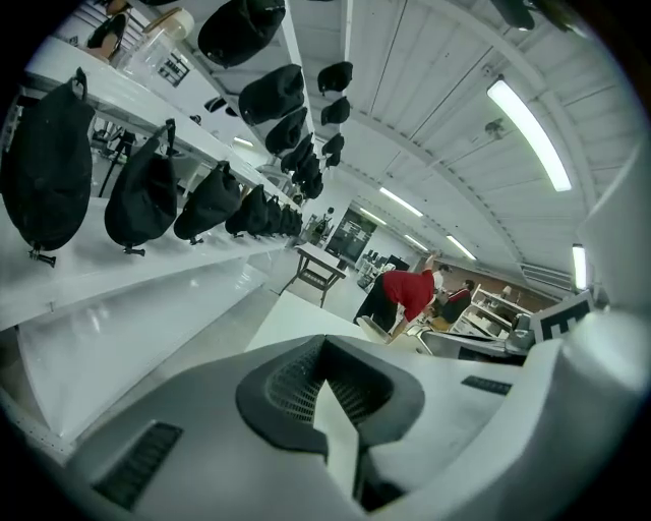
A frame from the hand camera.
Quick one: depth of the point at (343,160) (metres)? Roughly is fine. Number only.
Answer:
3.7
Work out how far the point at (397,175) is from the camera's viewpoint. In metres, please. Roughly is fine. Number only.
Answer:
3.1
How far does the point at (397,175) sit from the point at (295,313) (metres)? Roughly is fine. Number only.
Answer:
3.9
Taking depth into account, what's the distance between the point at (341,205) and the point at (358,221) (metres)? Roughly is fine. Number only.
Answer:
0.8
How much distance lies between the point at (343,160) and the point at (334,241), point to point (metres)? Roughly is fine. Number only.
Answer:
2.4
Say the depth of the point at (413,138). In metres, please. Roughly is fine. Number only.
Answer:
1.8
